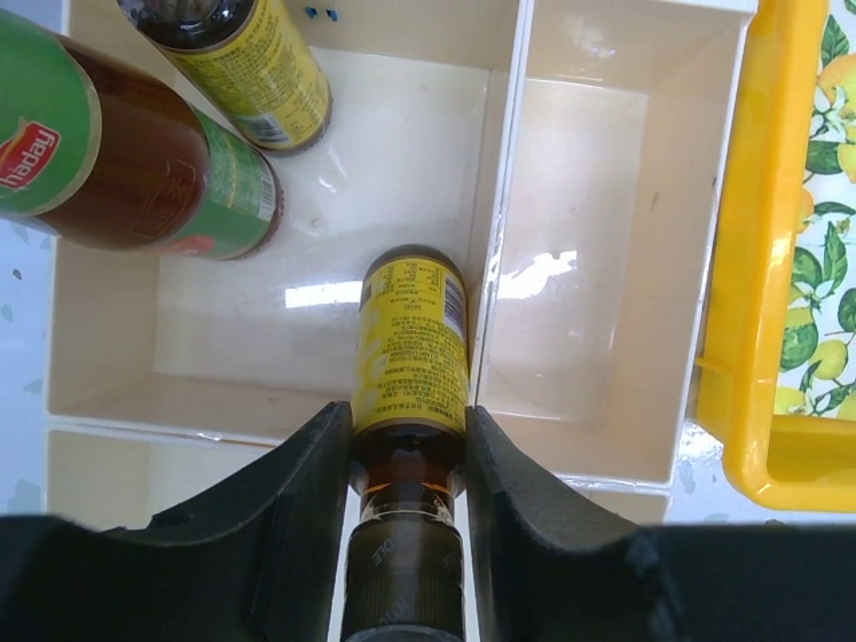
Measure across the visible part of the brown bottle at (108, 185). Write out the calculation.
Real size ≈ 5.0 cm
Edges: (82, 244), (155, 79)
Apparent size = √((155 − 82)² + (244 − 79)²) = 180 px
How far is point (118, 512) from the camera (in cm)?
22.3
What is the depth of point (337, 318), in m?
0.247
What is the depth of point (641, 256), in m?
0.232
